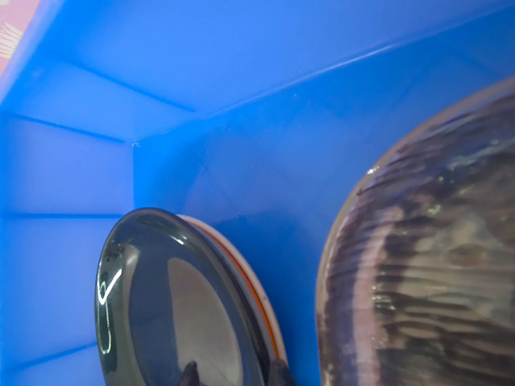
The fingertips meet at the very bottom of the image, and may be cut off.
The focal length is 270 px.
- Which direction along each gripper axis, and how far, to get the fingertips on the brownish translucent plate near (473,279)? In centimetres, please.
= 7 to the right, 4 up, 0 forward
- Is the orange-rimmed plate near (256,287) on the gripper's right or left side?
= right
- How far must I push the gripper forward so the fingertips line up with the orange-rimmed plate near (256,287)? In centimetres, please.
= 3
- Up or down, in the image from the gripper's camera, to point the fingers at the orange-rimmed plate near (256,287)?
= up
